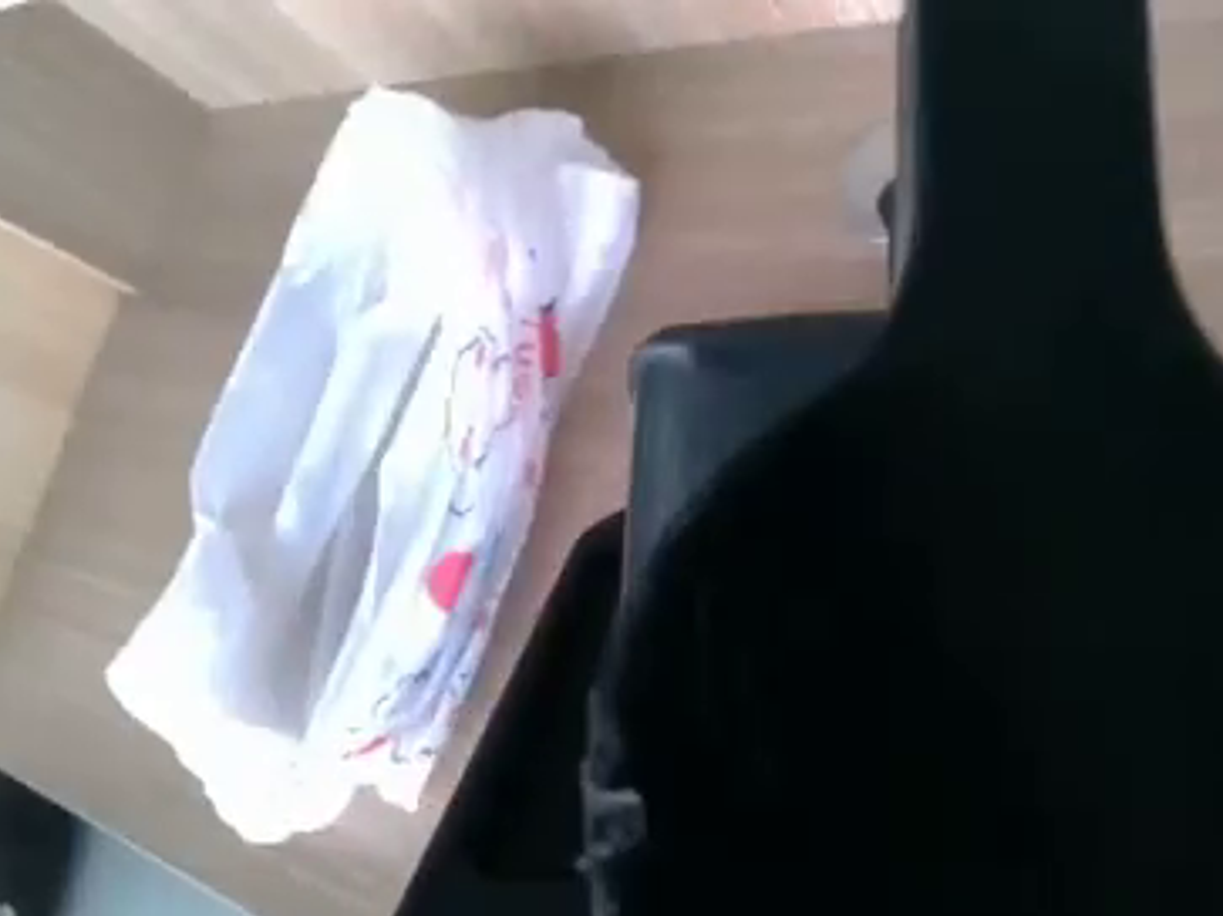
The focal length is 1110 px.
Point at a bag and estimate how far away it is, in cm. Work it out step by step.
Position in the image: (298, 661)
Edge pixels: (229, 824), (520, 113)
Span in the image = √((520 − 229)² + (824 − 113)²) = 768 px
Actual span ≈ 36.2 cm
Distance from the camera = focal length × actual span / span in the image = 1110 × 36.2 / 768 = 52.3 cm
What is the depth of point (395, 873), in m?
0.499
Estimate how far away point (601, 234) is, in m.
0.516
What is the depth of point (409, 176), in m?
0.474
